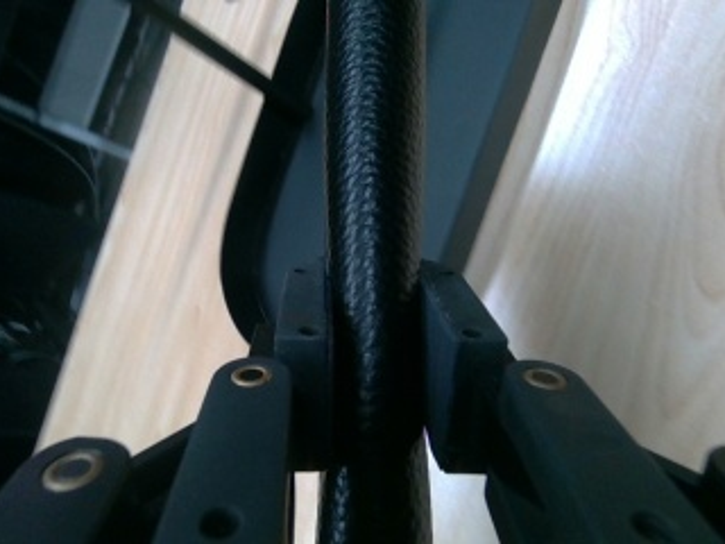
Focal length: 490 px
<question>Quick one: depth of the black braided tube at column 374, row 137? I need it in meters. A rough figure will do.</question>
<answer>0.09 meters</answer>
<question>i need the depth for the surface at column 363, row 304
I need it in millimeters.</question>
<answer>91 millimeters</answer>
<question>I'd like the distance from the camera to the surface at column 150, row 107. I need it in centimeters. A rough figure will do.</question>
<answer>45 centimeters</answer>
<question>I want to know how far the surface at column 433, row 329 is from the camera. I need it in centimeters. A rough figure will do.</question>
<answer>9 centimeters</answer>
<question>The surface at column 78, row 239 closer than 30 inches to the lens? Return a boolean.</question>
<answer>False</answer>
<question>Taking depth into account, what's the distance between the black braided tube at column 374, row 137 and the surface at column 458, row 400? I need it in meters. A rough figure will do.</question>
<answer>0.05 meters</answer>
